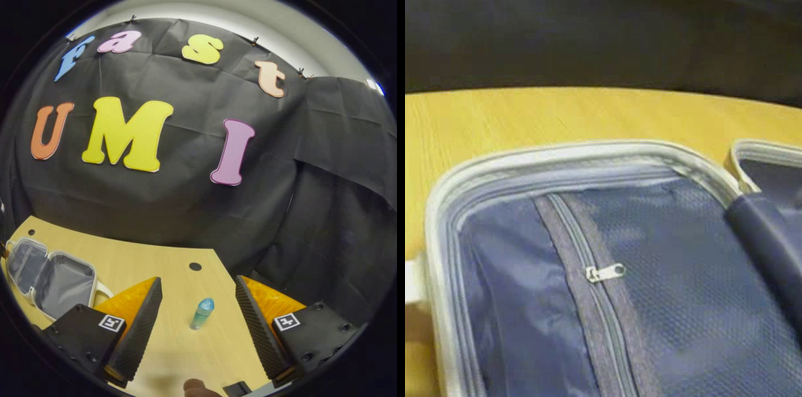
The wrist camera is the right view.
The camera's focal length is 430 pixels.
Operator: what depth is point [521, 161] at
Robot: 0.234 m.
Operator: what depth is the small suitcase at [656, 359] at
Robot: 0.187 m.
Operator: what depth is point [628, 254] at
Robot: 0.232 m.
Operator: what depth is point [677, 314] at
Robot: 0.211 m.
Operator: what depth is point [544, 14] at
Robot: 0.423 m.
